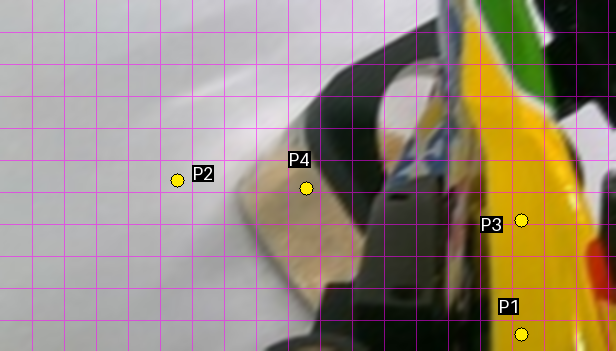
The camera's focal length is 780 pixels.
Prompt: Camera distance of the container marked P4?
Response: 23.2 cm.

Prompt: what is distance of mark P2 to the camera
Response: 27.7 cm.

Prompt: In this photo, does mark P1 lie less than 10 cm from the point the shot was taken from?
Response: Yes.

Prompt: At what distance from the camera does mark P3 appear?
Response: 8.7 cm.

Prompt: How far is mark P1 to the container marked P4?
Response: 15.7 cm.

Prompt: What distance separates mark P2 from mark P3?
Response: 20.1 cm.

